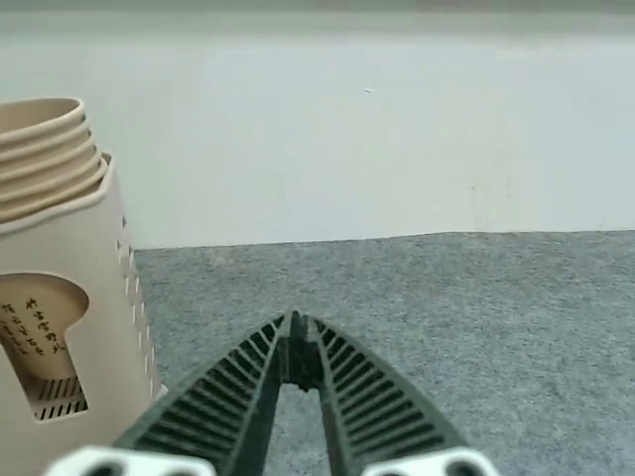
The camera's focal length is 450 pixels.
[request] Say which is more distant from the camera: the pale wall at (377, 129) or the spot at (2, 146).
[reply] The pale wall at (377, 129) is more distant.
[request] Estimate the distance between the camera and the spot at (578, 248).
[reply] It's about 46.9 centimeters away.
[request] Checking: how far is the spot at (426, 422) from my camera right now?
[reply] The camera is 8.4 centimeters from the spot at (426, 422).
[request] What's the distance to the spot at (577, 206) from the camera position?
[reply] About 49.9 centimeters.
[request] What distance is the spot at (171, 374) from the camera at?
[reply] 30.8 centimeters from the camera.
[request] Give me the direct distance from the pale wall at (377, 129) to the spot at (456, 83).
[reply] Best guess: 8.6 centimeters.
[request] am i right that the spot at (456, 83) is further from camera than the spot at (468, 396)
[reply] Yes.
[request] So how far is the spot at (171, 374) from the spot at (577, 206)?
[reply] Straight line: 44.8 centimeters.
